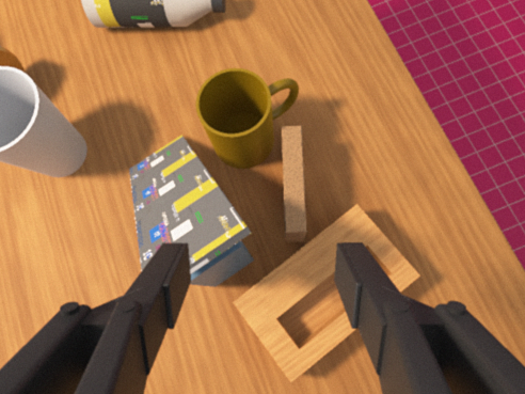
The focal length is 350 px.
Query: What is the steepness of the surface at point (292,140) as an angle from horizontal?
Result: about 0°
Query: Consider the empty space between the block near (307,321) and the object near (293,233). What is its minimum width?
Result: about 0.3 inches
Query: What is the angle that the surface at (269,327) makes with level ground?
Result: about 0°
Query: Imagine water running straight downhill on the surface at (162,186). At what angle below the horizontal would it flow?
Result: about 44°
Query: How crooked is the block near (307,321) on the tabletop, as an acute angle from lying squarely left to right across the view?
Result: about 38°
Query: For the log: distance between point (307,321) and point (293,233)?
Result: about 3.7 inches
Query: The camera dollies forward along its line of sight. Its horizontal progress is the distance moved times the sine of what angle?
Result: about 16°
